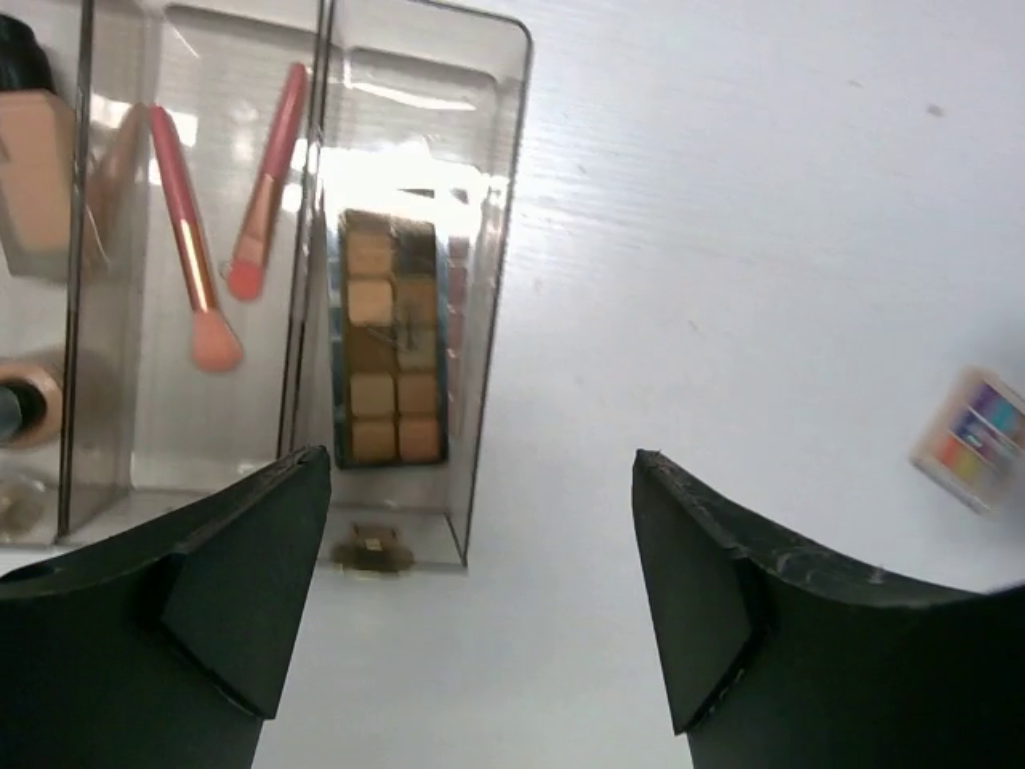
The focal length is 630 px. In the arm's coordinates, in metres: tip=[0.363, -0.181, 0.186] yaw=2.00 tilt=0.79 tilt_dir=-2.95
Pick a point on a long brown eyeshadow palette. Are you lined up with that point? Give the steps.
Long brown eyeshadow palette: at (389, 353)
Spot straight below the gripper: (418, 388)
Gap right in the image ≈ -0.013 m
Gap up in the image ≈ 0.017 m
Image right, in the arm's axes = (cos(yaw), sin(yaw)) = (cos(2.00), sin(2.00)) = (-0.416, 0.909)
Image up, in the arm's axes = (-sin(yaw), cos(yaw)) = (-0.909, -0.416)
Move = gap right · image right + gap up · image up = -0.013 · (-0.416, 0.909) + 0.017 · (-0.909, -0.416) = (-0.010, -0.019) m
Target = tip + move = (0.363, -0.181) + (-0.010, -0.019) = (0.353, -0.200) m
Length of the move = √((-0.010)² + (-0.019)²) = 0.021 m
Lined up (within 0.02 m)? 0.021 ≥ 0.02, so no
